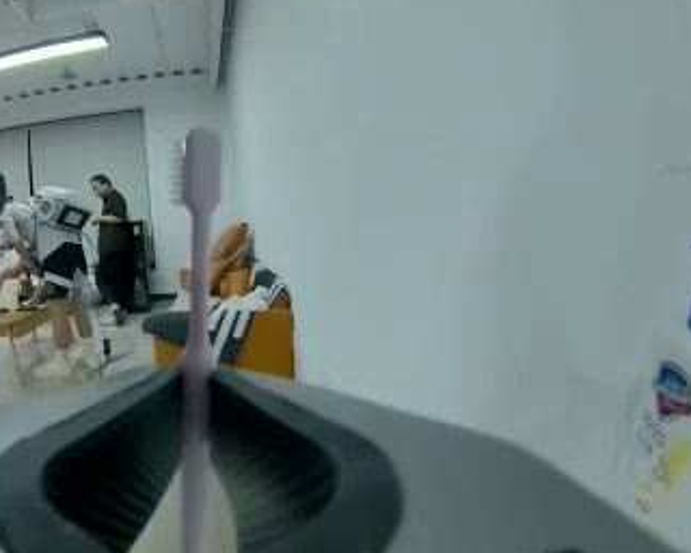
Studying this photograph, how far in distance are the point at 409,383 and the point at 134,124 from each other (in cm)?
415.3

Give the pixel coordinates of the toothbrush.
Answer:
[193,379]

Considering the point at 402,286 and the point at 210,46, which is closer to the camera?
the point at 402,286

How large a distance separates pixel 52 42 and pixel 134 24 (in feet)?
2.807

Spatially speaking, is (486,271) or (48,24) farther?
(48,24)

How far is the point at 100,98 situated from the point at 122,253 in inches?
84.98

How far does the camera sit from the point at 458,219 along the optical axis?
0.560 m

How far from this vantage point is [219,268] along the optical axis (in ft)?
8.277

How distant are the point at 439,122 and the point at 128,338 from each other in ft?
9.337

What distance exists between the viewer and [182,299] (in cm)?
255.5

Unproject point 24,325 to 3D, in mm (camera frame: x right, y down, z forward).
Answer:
(-1984, 441, 1442)

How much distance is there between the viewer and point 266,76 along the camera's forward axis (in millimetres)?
1580

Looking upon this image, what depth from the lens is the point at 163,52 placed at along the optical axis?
8.344 feet

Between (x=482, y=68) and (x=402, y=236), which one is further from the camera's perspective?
(x=402, y=236)

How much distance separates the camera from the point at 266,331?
163.4 centimetres

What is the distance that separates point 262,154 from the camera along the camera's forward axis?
2018 mm

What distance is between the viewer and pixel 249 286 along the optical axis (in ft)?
7.704

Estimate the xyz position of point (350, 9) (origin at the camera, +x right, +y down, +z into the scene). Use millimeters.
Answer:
(69, -641, 676)
